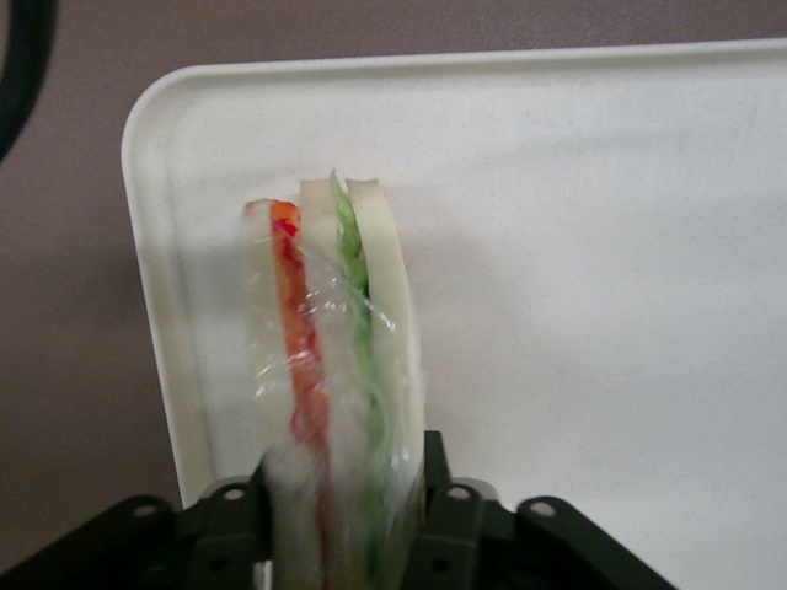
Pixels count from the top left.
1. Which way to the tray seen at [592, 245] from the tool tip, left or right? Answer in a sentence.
Relative to my fingers, the tray seen at [592, 245] is on my right.
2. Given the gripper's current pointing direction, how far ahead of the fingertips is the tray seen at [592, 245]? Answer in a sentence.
Depth-wise, along the approach, the tray seen at [592, 245] lies in front of the fingers by 37 mm.
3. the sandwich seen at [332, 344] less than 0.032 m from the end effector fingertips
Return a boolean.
false
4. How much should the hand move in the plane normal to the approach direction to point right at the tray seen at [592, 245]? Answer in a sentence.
The sideways and vertical offset from the gripper's axis to the tray seen at [592, 245] is 90 mm to the right and 69 mm up.
